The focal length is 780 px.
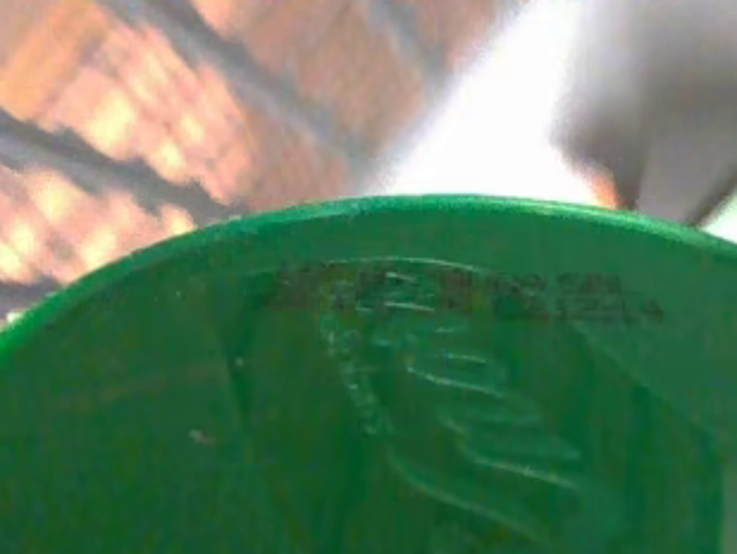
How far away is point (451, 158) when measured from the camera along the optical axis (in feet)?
0.858

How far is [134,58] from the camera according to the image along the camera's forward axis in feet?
0.516

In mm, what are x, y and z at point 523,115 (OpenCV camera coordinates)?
(52, -54, 255)

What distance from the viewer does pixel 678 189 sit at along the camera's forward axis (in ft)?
0.779

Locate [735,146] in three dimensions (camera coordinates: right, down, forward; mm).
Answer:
(115, -41, 233)

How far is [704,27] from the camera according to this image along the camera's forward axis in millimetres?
239

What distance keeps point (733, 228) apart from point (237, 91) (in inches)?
5.60

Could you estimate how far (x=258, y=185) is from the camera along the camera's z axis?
0.704 feet

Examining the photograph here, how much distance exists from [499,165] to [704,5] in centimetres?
8.3

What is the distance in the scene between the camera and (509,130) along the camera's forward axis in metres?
0.256

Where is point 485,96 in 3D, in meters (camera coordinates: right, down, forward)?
(0.040, -0.061, 0.260)

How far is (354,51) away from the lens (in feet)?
0.686

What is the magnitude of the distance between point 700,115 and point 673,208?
0.102ft

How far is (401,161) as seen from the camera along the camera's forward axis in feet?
0.869

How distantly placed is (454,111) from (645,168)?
6.6cm

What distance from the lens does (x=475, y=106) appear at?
0.261 m
